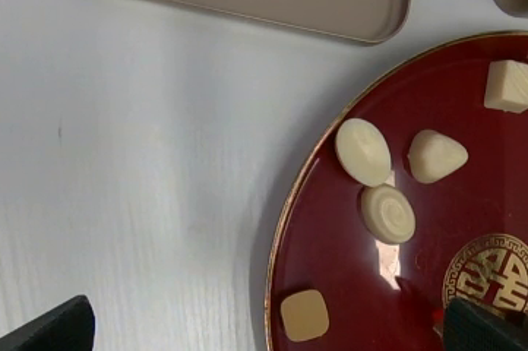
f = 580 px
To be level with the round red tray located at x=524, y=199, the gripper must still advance 165 millimeters.
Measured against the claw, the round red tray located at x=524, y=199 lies right.
